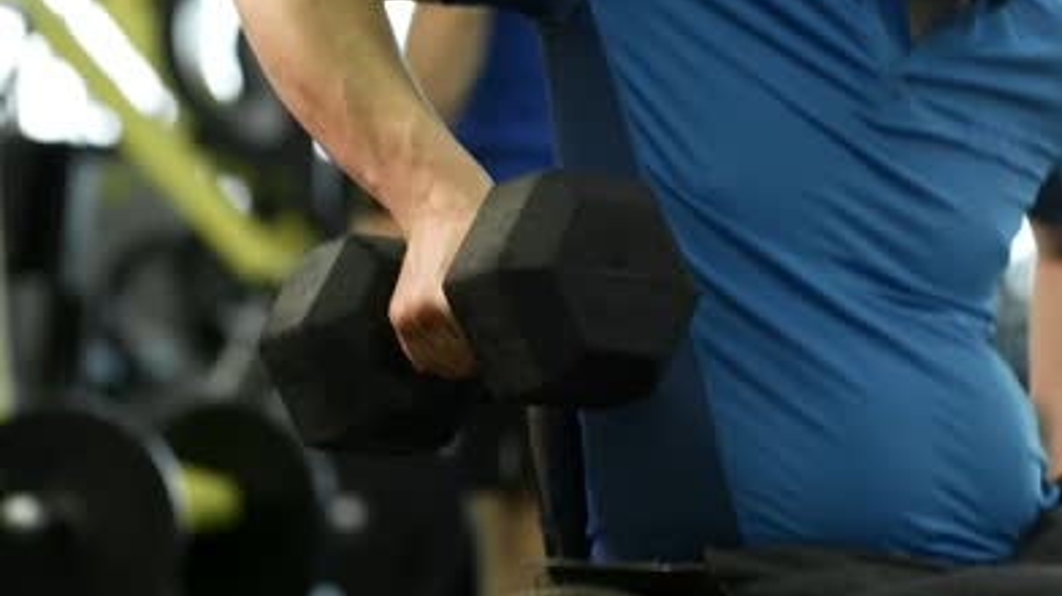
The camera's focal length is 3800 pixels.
Operator: I want to know how far the black hexagonal dumbbell is from the camera. In m, please.
Robot: roughly 2.51 m
Operator: Report the depth value at the surface at x=340, y=353. In m, please.
Robot: roughly 2.65 m
Operator: depth of the surface at x=448, y=250
In m, please.
Robot: roughly 2.59 m
